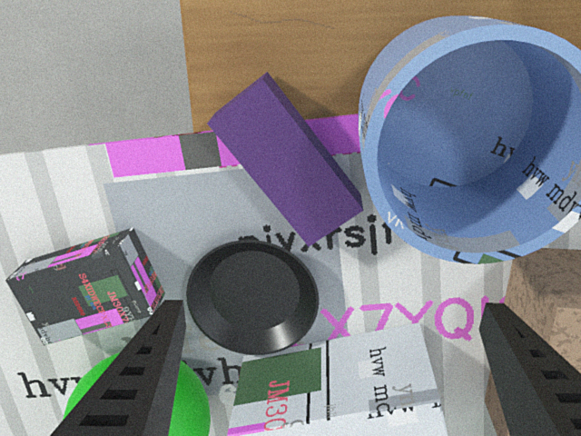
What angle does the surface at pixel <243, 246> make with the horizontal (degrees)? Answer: Approximately 42°.
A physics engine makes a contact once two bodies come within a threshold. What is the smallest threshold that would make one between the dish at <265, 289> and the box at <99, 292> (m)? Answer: Approximately 0.013 metres.
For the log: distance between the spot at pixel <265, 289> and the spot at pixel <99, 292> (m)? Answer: Approximately 0.075 metres.
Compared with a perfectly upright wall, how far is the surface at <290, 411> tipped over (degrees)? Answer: Approximately 0°.
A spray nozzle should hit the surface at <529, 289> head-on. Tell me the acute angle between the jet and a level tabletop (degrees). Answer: Approximately 0°.
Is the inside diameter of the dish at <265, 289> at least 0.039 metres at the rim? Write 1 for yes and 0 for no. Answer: 1
